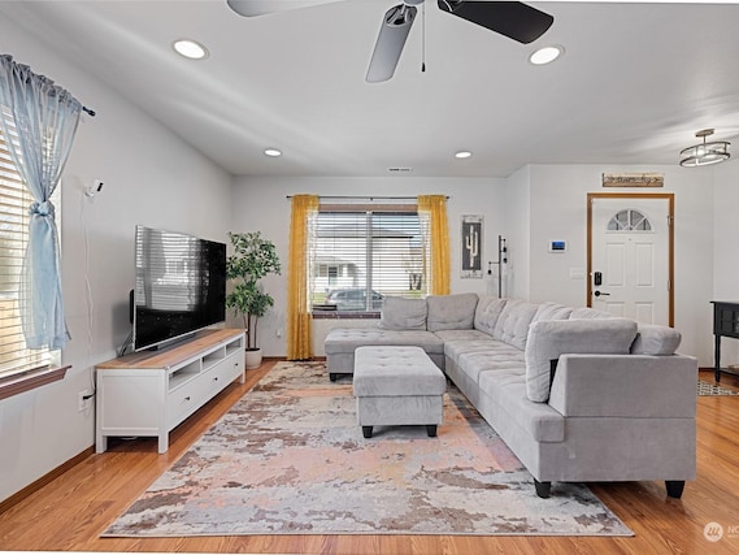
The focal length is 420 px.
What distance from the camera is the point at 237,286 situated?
517 cm

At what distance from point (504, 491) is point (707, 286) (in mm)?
4419

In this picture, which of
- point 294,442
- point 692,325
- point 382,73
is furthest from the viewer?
point 692,325

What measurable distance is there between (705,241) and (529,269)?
2.17 m

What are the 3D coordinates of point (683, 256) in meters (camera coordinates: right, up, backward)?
(3.80, 0.25, -4.89)

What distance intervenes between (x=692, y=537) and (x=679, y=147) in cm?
387

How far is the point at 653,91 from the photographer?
9.62ft

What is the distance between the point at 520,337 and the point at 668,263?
2.50 meters

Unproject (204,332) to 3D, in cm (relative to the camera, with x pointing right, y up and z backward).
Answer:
(-172, -57, -441)

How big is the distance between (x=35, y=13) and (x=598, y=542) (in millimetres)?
3729

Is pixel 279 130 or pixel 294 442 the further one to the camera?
pixel 279 130

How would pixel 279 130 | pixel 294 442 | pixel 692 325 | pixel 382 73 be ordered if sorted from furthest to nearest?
pixel 692 325, pixel 279 130, pixel 294 442, pixel 382 73

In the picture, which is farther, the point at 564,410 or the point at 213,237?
the point at 213,237

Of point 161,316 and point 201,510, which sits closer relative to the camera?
point 201,510

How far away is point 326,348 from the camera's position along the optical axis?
15.0ft

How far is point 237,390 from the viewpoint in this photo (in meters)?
4.28

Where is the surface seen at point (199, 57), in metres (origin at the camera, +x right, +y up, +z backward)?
(-1.03, 1.33, -2.56)

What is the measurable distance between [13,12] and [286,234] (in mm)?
3670

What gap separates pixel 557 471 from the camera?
6.91 feet

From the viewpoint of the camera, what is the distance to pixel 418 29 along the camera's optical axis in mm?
2246

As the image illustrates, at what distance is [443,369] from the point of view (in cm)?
448

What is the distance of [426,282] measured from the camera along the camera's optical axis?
18.6 ft

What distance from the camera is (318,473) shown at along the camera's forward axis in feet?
8.09
